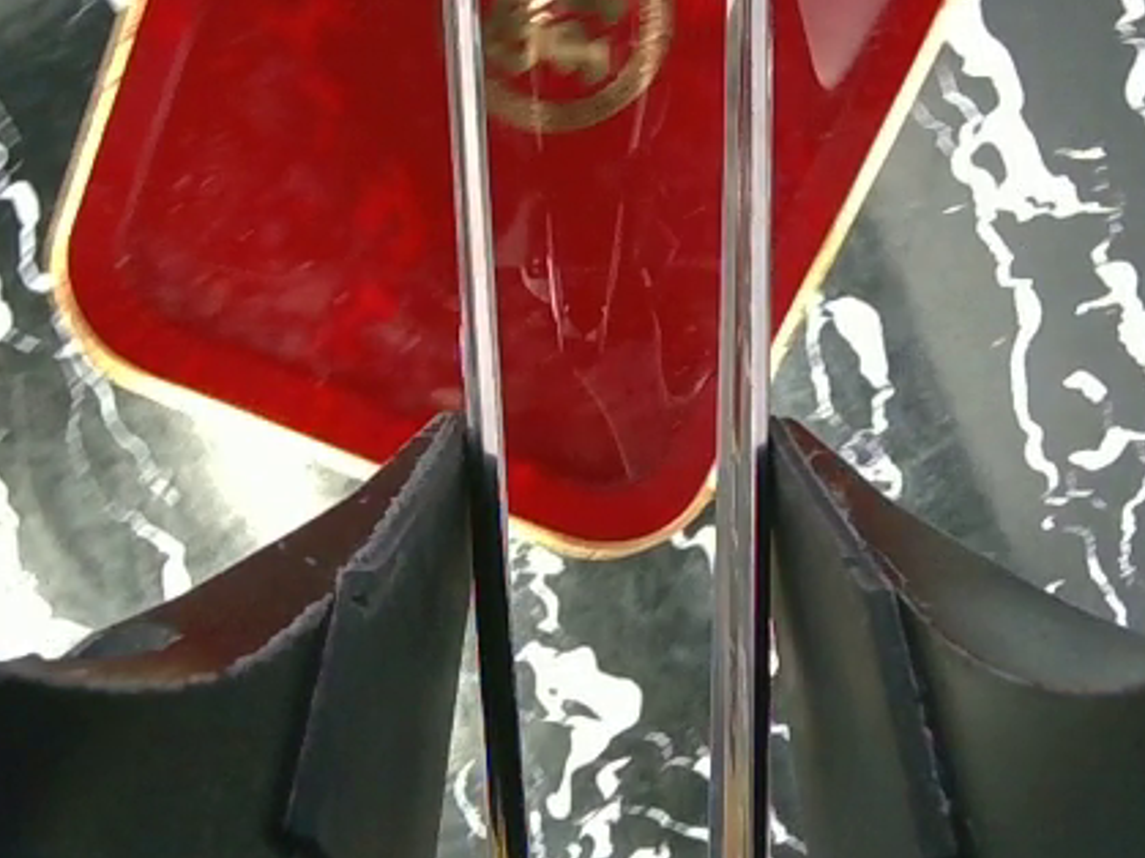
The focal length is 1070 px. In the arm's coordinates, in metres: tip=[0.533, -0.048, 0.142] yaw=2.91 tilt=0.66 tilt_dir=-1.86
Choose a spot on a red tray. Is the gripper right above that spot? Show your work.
Red tray: at (255, 219)
Going straight down, the gripper lands at: (599, 272)
Gap right in the picture: about -0.085 m
Gap up in the picture: about 0.015 m
Picture right, in the arm's axes = (cos(yaw), sin(yaw)) = (cos(2.91), sin(2.91)) = (-0.973, 0.230)
Picture up, in the arm's axes = (-sin(yaw), cos(yaw)) = (-0.230, -0.973)
Move = gap right * picture right + gap up * picture up = -0.085 * (-0.973, 0.230) + 0.015 * (-0.230, -0.973) = (0.079, -0.034) m
New position = tip + move = (0.533, -0.048) + (0.079, -0.034) = (0.612, -0.082) m
Length of the move = sqrt(0.079^2 + (-0.034)^2) = 0.086 m
Lined up (within 0.02 m)? 0.086 >= 0.02, so no
